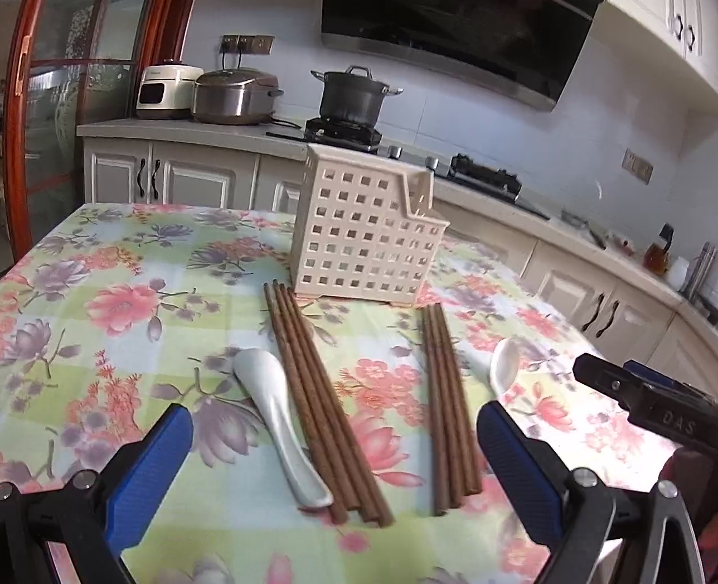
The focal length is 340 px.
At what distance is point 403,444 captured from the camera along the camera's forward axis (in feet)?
0.737

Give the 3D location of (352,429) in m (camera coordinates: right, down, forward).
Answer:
(-0.004, 0.096, 0.227)

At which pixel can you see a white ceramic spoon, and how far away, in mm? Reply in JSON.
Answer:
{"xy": [276, 418], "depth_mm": 208}

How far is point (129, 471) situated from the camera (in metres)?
0.064

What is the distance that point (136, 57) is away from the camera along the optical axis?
3.474 ft

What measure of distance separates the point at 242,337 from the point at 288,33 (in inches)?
55.82

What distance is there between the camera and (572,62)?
0.817m

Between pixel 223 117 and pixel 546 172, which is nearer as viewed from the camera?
pixel 223 117

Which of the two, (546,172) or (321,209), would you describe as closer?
(321,209)

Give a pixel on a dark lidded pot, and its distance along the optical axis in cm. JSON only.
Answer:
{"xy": [353, 93], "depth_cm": 90.2}

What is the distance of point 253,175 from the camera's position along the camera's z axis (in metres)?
0.851

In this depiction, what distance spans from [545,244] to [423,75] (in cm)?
82.6

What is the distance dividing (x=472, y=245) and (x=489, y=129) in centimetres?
75.8

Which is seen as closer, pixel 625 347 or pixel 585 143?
pixel 625 347

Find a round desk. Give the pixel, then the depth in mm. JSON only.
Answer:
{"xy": [57, 333], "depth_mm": 208}

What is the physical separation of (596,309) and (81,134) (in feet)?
5.871

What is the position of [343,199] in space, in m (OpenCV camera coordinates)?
(-0.013, -0.085, 0.310)

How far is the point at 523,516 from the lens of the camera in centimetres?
7.1

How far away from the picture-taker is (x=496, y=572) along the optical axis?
0.146m

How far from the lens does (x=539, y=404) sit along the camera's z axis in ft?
0.986
